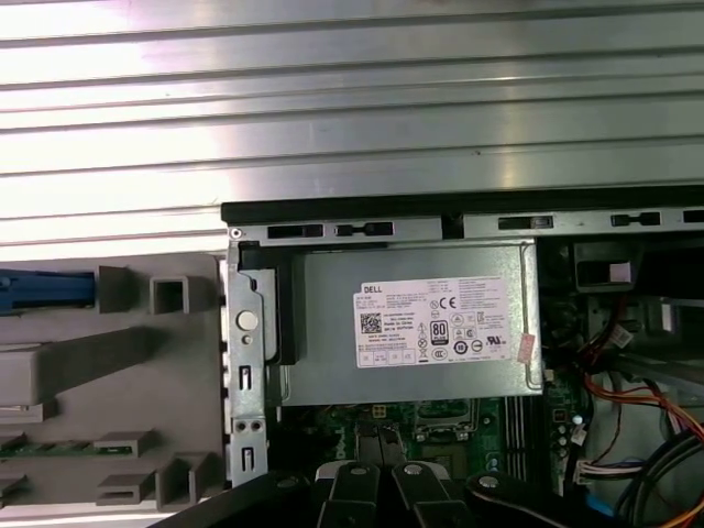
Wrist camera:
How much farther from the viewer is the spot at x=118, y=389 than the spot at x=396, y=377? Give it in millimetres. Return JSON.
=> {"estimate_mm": 152}
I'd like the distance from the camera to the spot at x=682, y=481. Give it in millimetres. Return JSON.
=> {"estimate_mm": 353}
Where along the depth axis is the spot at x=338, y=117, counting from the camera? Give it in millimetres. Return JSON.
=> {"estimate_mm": 381}
